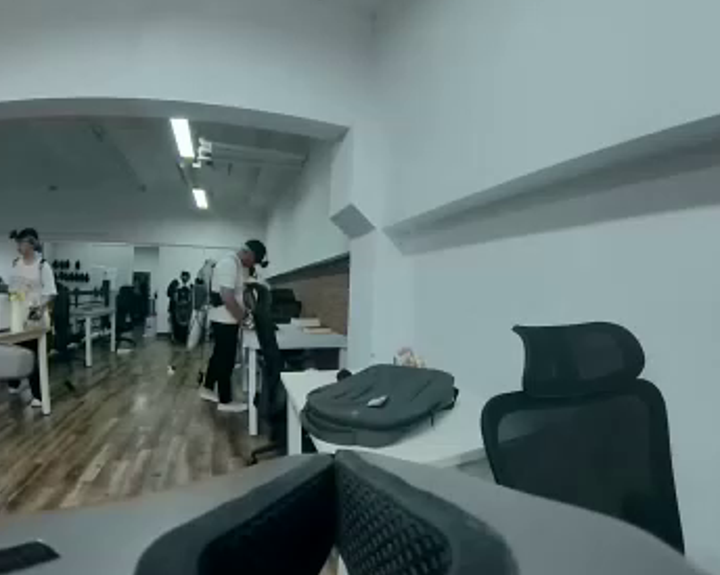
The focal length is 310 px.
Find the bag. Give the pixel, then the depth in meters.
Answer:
(381, 402), 0.810 meters

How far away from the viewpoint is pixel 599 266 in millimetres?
808

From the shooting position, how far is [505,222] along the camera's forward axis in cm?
115.9

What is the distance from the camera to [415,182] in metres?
1.46

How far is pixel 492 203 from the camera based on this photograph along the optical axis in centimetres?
121.2

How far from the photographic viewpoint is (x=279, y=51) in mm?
1647

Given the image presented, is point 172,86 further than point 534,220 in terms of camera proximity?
Yes

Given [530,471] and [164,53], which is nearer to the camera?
[530,471]

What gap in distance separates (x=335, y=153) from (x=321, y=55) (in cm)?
65.2

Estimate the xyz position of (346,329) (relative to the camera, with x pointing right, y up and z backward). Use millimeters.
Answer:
(-113, -351, -2617)

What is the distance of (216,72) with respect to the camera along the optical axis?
150.4 cm

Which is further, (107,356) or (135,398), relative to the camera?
(107,356)

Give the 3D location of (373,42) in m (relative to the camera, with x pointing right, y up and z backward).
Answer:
(0.113, 1.715, -1.902)

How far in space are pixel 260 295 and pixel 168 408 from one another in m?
1.69

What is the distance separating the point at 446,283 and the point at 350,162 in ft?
2.97

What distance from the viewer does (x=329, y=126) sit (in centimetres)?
182.5

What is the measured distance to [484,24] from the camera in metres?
1.00

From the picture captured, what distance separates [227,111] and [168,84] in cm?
36.7
